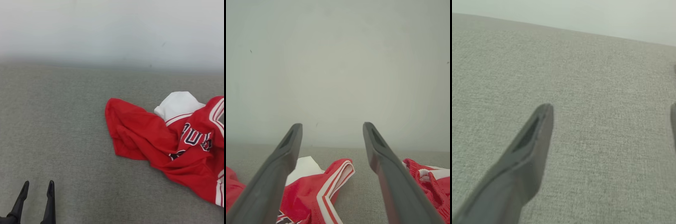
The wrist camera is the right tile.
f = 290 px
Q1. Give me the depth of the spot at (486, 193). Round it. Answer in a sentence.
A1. That's 8 cm.

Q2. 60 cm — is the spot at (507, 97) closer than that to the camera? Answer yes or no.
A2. yes

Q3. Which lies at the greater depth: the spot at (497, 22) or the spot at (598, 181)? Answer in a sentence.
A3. The more distant is the spot at (497, 22).

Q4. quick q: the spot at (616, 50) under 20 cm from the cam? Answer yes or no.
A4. no

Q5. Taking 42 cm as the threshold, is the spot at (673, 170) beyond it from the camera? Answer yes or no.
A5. no

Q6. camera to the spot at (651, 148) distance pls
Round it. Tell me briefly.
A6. Approximately 23 cm.

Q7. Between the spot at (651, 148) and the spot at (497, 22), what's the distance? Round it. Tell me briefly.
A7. Estimated: 32 cm.

